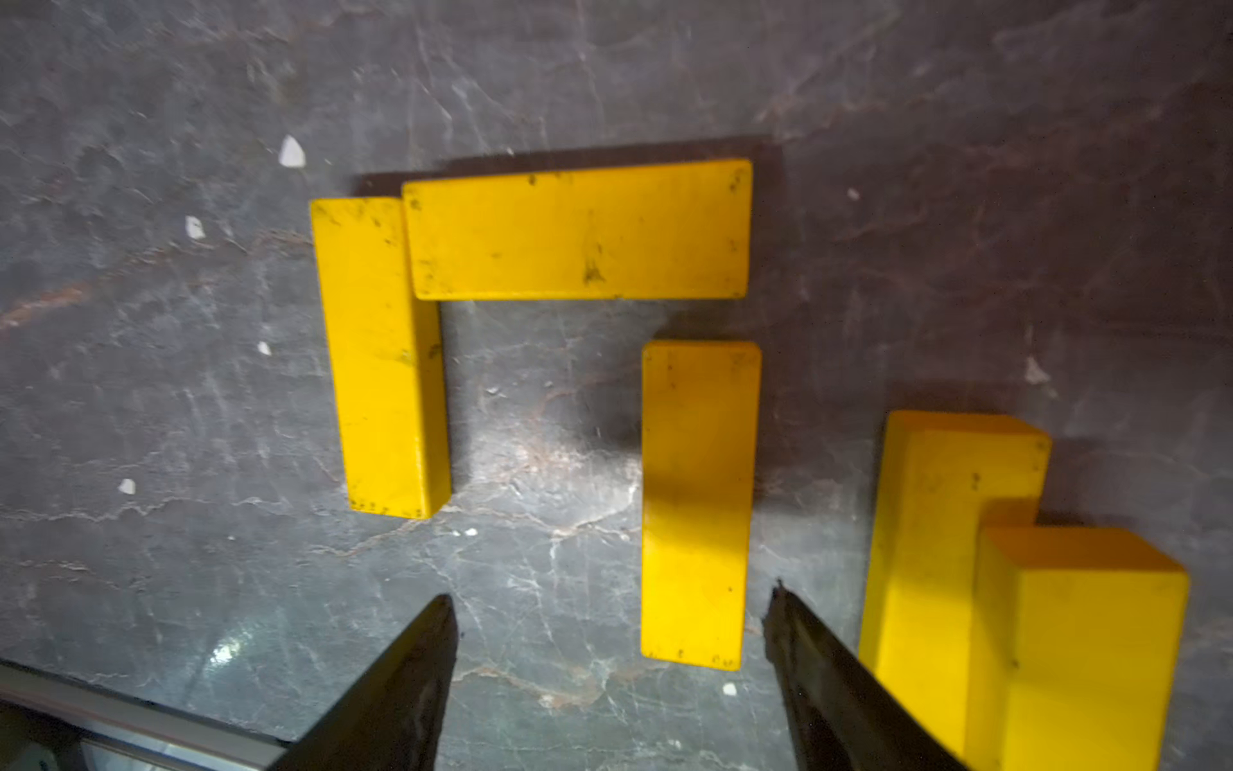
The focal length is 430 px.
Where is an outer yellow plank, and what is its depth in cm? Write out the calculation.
Location: (639, 231)
Edge pixels: (409, 233), (748, 228)
Size in the image = sqrt((748 - 409)**2 + (233 - 228)**2) = 339 px
Actual size ~ 9.0 cm
Depth = focal length * actual size / size in the image = 430 * 9.0 / 339 = 11.4 cm
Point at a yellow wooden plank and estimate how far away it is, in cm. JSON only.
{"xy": [1081, 595], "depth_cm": 9.1}
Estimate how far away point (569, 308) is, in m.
0.131
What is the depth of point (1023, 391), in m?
0.112
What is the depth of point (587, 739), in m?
0.163
